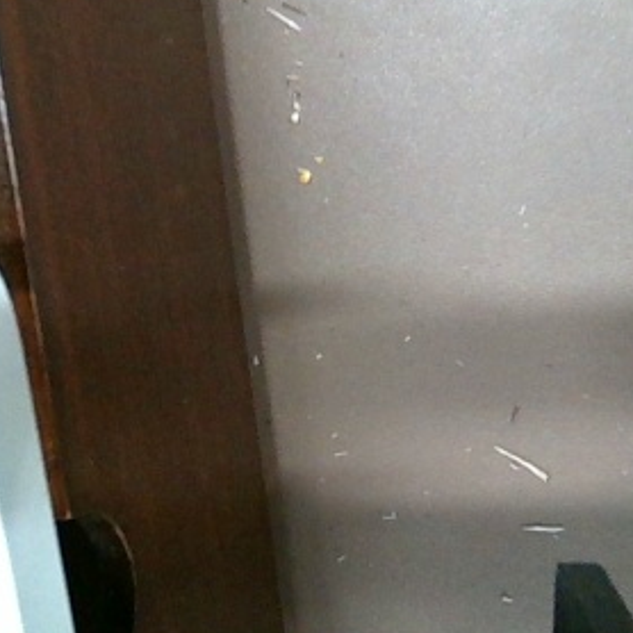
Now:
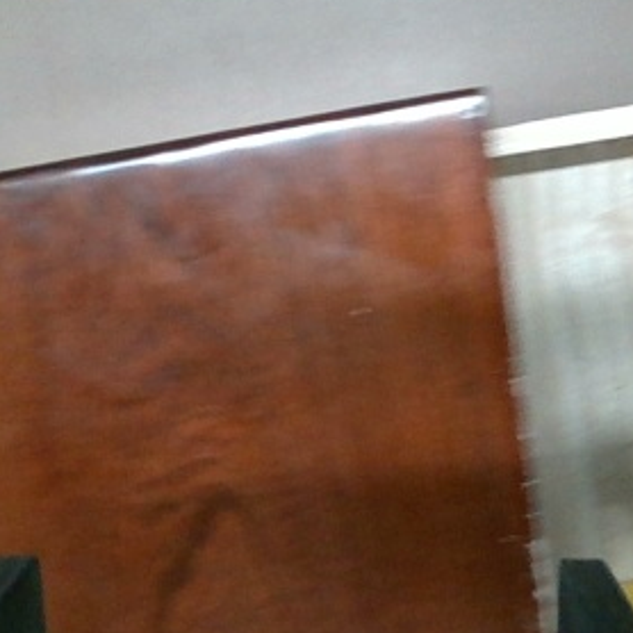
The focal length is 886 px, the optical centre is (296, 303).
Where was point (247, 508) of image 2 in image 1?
out of view
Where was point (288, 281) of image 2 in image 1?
out of view
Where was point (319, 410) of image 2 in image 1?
out of view
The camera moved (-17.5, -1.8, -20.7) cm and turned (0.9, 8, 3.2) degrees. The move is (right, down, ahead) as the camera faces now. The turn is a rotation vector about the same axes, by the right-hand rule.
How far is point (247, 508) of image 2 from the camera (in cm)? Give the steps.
In image 1: out of view, so can't triangulate
Depth ~ 29.0 cm
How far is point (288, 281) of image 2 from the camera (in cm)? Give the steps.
In image 1: out of view, so can't triangulate
Depth ~ 27.5 cm
